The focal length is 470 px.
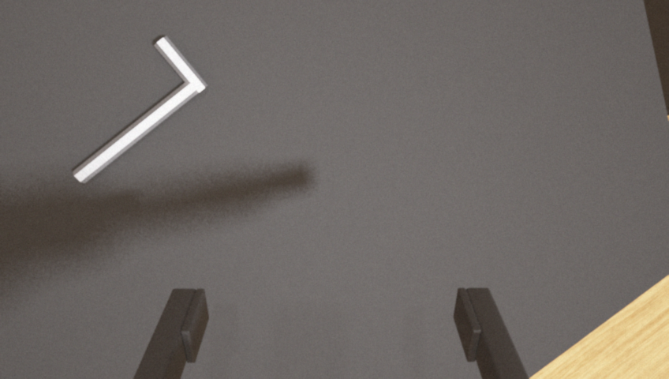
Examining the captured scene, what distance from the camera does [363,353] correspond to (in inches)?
10.64

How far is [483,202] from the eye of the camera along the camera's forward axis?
276 millimetres

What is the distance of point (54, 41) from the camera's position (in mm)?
191

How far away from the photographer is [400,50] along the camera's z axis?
24.0 cm

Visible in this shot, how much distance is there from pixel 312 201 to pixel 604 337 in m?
1.500

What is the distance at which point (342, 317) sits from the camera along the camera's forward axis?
0.857ft

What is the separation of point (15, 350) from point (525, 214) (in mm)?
277

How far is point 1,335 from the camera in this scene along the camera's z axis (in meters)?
0.207

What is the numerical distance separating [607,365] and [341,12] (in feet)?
5.264

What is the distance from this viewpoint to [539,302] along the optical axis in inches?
12.06

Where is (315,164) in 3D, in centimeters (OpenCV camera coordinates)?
(-1.0, -1.3, 23.8)

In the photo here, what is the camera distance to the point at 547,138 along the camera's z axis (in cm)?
28.1

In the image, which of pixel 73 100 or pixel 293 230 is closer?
pixel 73 100

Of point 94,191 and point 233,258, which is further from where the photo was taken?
point 233,258

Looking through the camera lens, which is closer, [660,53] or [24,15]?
[24,15]

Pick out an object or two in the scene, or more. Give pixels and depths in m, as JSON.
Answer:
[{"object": "hex key", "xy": [150, 117], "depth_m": 0.203}]

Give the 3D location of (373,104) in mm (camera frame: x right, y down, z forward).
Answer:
(20, -44, 241)

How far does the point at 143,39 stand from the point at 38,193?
0.261ft
